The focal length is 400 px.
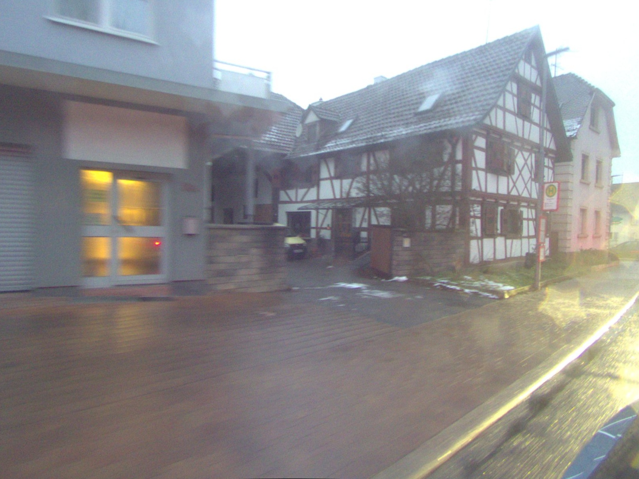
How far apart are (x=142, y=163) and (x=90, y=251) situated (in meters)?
1.71

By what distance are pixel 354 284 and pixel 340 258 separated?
632cm

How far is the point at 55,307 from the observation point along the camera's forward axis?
546 centimetres

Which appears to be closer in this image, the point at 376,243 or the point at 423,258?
the point at 423,258

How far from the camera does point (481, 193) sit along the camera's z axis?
45.2ft

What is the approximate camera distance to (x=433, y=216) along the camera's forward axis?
13016 mm

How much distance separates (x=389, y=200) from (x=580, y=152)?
42.0 ft

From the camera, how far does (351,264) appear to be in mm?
15029

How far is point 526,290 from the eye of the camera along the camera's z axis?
10.5m

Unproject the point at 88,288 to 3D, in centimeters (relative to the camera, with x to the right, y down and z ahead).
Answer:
(-387, 79, 641)

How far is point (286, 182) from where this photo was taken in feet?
68.7

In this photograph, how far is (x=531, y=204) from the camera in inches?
670

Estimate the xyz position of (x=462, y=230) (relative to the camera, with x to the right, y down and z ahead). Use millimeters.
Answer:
(4534, -273, 12960)

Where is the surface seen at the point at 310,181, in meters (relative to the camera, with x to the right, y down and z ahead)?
(-0.48, -2.74, 19.42)

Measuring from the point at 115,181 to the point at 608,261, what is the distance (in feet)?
78.2

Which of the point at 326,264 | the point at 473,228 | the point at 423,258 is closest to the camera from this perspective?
the point at 423,258

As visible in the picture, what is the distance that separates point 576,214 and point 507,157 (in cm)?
820

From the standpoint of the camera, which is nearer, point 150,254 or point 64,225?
point 64,225

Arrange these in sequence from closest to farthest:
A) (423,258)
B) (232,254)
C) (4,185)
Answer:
(4,185) < (232,254) < (423,258)

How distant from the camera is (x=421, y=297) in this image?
28.6 feet

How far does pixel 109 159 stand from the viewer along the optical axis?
6.40m

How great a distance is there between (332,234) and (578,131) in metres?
12.1
